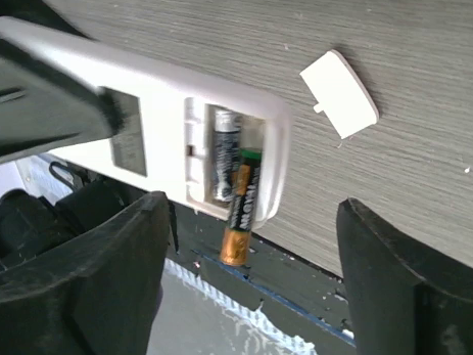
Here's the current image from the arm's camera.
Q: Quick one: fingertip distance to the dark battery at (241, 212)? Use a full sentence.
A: The dark battery at (241, 212) is located 0.010 metres from the end effector's fingertips.
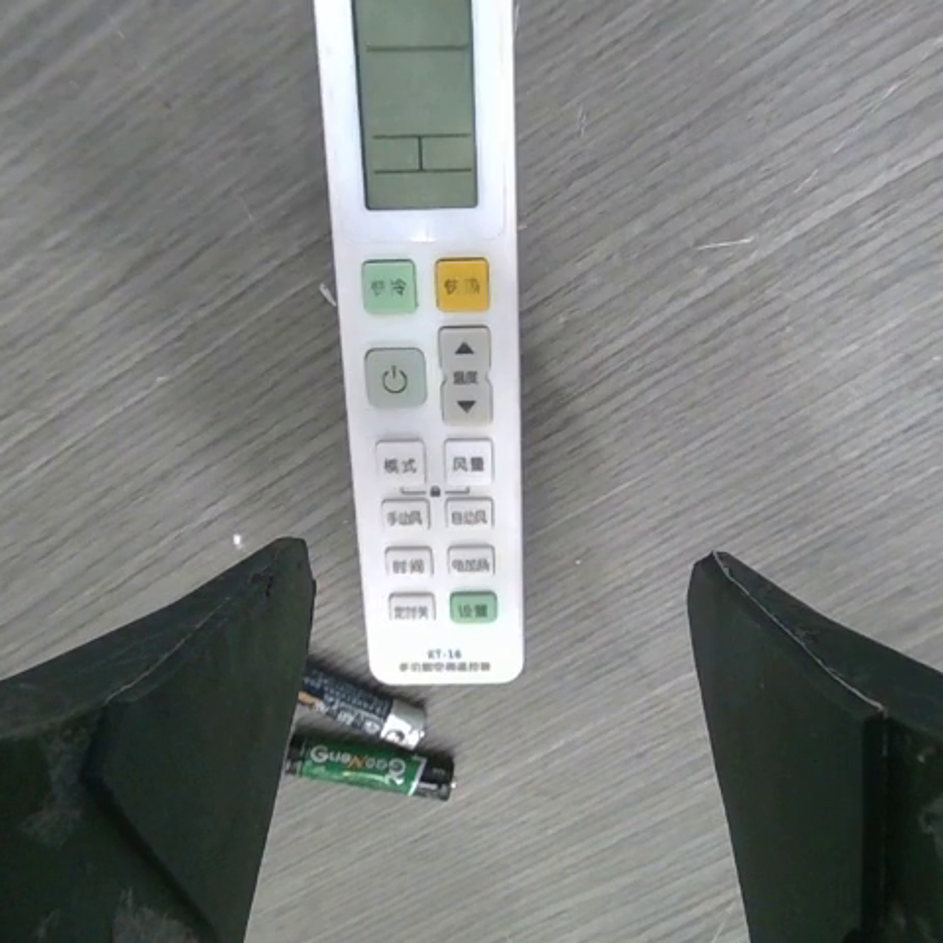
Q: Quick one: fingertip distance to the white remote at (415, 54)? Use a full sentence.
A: The white remote at (415, 54) is located 0.093 metres from the end effector's fingertips.
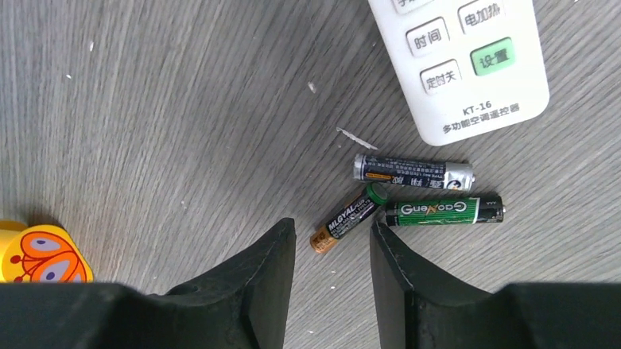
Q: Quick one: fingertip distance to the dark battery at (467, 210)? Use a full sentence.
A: The dark battery at (467, 210) is located 0.056 metres from the end effector's fingertips.
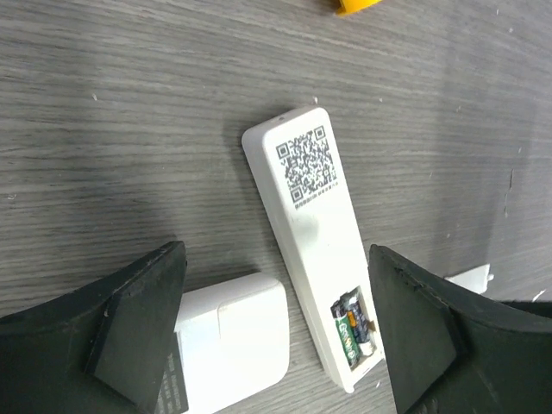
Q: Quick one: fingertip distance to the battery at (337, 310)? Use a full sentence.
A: The battery at (337, 310) is located 0.057 metres from the end effector's fingertips.
